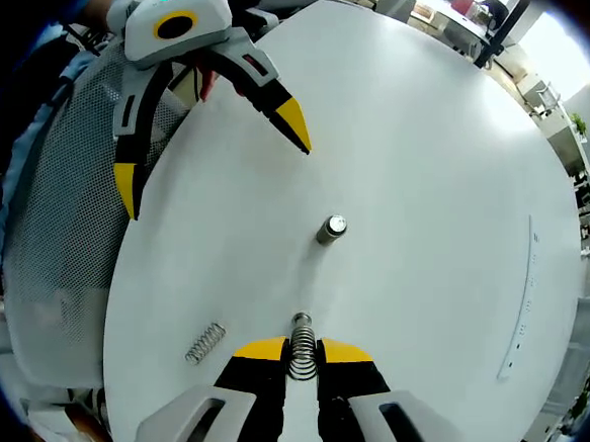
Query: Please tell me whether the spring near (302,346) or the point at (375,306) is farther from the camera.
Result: point at (375,306)
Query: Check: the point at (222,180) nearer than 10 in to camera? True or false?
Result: true
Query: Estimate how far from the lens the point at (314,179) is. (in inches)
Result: 8.3
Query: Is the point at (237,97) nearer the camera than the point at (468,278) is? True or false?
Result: false
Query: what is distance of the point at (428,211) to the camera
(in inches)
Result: 8.1
